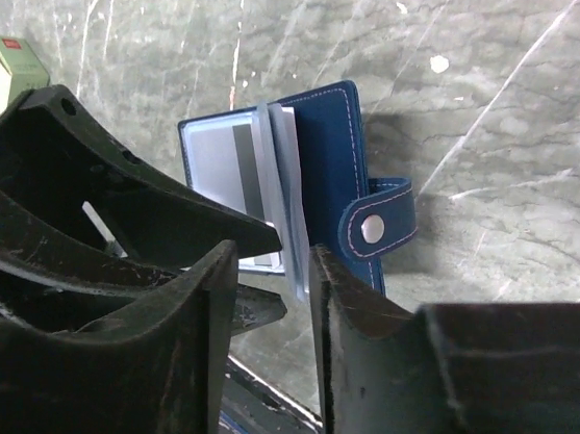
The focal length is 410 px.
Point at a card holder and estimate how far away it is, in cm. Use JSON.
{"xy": [360, 215], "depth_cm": 16.0}
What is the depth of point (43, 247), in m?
0.129
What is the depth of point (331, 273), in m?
0.109
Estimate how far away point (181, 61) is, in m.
0.268
